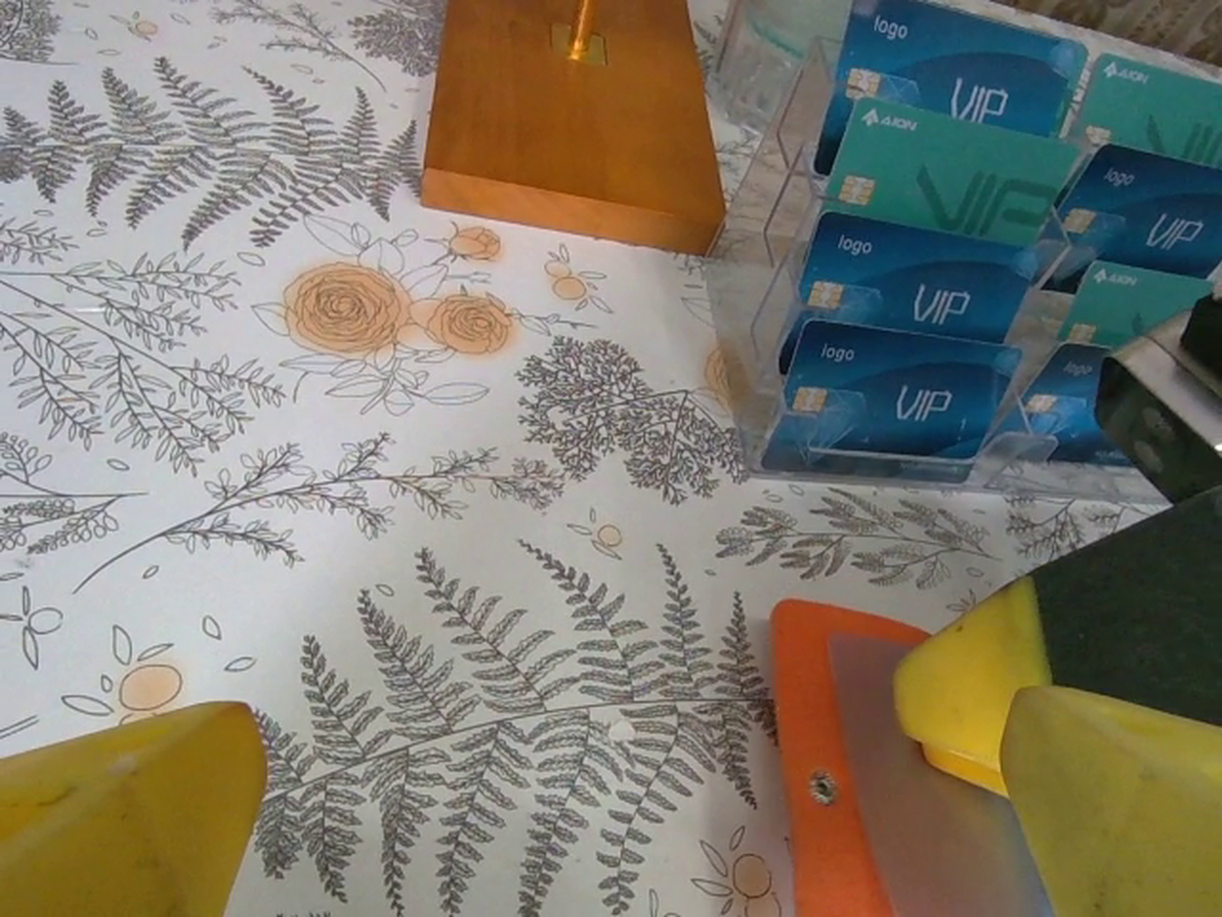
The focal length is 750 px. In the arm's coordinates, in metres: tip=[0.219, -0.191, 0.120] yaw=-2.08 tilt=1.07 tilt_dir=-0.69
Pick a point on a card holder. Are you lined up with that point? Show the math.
Card holder: at (812, 765)
Where the gripper would land if it went straight down: (496, 838)
Gap right in the picture ≈ 0.076 m
Gap up in the picture ≈ 0.016 m
Picture right, in the arm's axes = (cos(yaw), sin(yaw)) = (cos(-2.08), sin(-2.08)) = (-0.487, -0.873)
Picture up, in the arm's axes = (-sin(yaw), cos(yaw)) = (0.873, -0.487)
Move = gap right · picture right + gap up · picture up = 0.076 · (-0.487, -0.873) + 0.016 · (0.873, -0.487) = (-0.023, -0.074) m
New position = tip + move = (0.219, -0.191) + (-0.023, -0.074) = (0.196, -0.265) m
Distance to move = √((-0.023)² + (-0.074)²) = 0.077 m
Lined up (within 0.02 m)? 0.077 ≥ 0.02, so no
